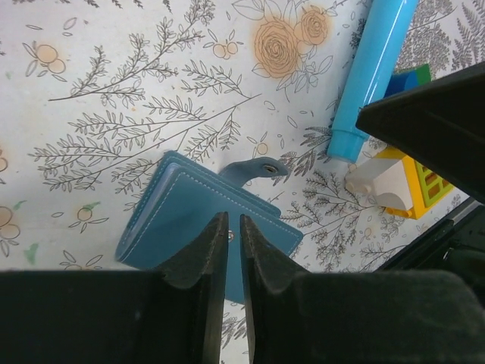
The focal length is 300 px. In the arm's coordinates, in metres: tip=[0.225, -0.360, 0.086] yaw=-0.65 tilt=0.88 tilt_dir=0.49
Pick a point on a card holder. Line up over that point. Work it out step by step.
Card holder: at (186, 193)
Going straight down, the gripper lands at: (209, 210)
Offset right in the image ~ -0.014 m
Offset up in the image ~ 0.011 m
Image right, in the arm's axes = (cos(yaw), sin(yaw)) = (cos(-0.65), sin(-0.65)) = (0.796, -0.605)
Image up, in the arm's axes = (-sin(yaw), cos(yaw)) = (0.605, 0.796)
Move = offset right * image right + offset up * image up = -0.014 * (0.796, -0.605) + 0.011 * (0.605, 0.796) = (-0.004, 0.017) m
New position = tip + move = (0.225, -0.360) + (-0.004, 0.017) = (0.221, -0.343) m
Distance to move = sqrt((-0.004)**2 + 0.017**2) = 0.017 m
Lined up already (within 0.02 m)? 0.017 < 0.02, so yes
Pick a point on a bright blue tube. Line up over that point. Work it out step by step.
Bright blue tube: at (389, 18)
Going straight down, the gripper lands at: (209, 210)
Offset right in the image ~ 0.152 m
Offset up in the image ~ 0.142 m
Image right, in the arm's axes = (cos(yaw), sin(yaw)) = (cos(-0.65), sin(-0.65)) = (0.796, -0.605)
Image up, in the arm's axes = (-sin(yaw), cos(yaw)) = (0.605, 0.796)
Move = offset right * image right + offset up * image up = 0.152 * (0.796, -0.605) + 0.142 * (0.605, 0.796) = (0.207, 0.021) m
New position = tip + move = (0.225, -0.360) + (0.207, 0.021) = (0.432, -0.339) m
Distance to move = sqrt(0.207**2 + 0.021**2) = 0.208 m
Lined up already (within 0.02 m)? 0.208 >= 0.02, so no
